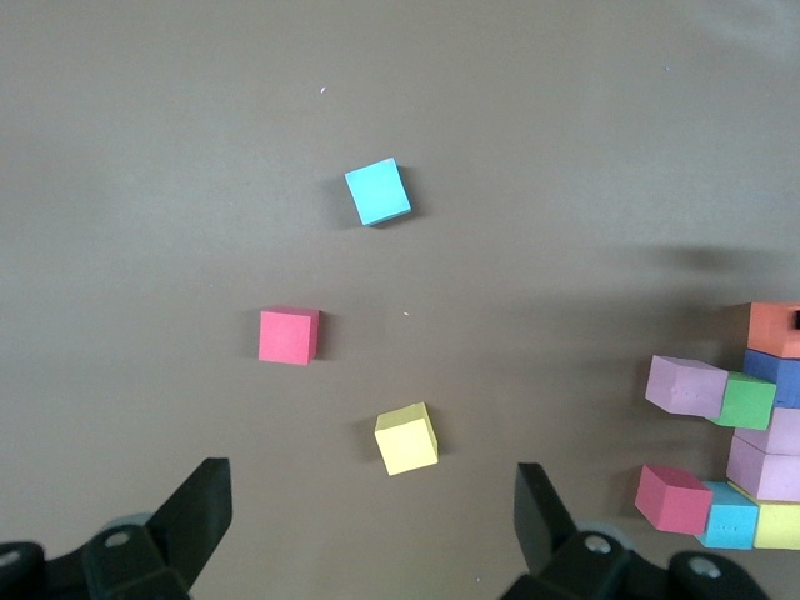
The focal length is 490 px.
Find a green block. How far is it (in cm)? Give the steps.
Position in the image: (748, 399)
Edges: (737, 427), (753, 378)
Size in the image = sqrt((753 - 737)^2 + (427 - 378)^2) = 52 px
True size: about 6.2 cm
Distance = focal length * true size / size in the image = 490 * 6.2 / 52 = 58.4 cm
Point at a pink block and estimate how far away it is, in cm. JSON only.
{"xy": [673, 499], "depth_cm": 59.1}
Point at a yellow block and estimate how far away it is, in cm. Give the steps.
Position in the image: (404, 431)
Edges: (397, 411), (415, 467)
Size in the image = sqrt((415 - 397)^2 + (467 - 411)^2) = 59 px
True size: about 7.5 cm
Distance = focal length * true size / size in the image = 490 * 7.5 / 59 = 62.3 cm
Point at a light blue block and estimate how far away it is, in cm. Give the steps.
Position in the image: (376, 186)
Edges: (369, 165), (387, 219)
Size in the image = sqrt((387 - 369)^2 + (219 - 165)^2) = 57 px
True size: about 6.4 cm
Distance = focal length * true size / size in the image = 490 * 6.4 / 57 = 55.0 cm
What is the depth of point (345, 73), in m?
0.588
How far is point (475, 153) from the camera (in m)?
0.601
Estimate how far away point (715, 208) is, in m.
0.611
